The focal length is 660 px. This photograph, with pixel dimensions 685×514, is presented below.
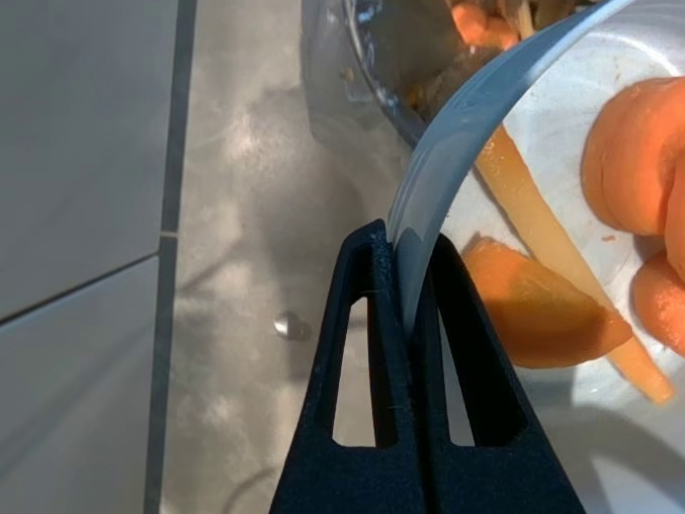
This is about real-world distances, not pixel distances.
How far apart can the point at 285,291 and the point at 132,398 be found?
15.1 centimetres

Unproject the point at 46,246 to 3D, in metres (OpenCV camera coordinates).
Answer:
(-0.146, -0.005, 0.317)

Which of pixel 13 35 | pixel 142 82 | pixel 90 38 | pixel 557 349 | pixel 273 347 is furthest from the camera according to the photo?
pixel 273 347

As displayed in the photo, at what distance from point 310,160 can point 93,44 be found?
0.238m

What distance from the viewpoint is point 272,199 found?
1.793ft

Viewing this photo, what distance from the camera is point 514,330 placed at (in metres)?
0.149

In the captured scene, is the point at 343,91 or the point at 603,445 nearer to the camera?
the point at 603,445

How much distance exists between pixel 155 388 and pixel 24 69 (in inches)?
14.10

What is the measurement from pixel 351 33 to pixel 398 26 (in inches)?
1.70

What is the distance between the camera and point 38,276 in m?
0.314

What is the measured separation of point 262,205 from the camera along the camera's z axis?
1.794ft

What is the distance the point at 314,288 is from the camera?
56.0 centimetres

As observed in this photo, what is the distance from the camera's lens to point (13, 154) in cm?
27.4

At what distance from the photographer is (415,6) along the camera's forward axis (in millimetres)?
311

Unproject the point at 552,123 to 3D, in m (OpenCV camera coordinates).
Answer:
(0.048, -0.031, 0.153)

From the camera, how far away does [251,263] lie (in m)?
0.553

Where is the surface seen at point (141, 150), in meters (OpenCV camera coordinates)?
(-0.133, -0.069, 0.426)

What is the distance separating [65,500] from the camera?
38.3 cm

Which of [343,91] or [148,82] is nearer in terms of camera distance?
[343,91]

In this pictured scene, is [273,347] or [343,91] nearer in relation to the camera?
[343,91]

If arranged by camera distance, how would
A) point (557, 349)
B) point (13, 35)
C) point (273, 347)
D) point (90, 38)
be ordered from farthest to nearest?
point (273, 347) > point (90, 38) > point (13, 35) > point (557, 349)

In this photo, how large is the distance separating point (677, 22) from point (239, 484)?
54.7 centimetres

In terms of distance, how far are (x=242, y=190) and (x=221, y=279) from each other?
0.254 ft
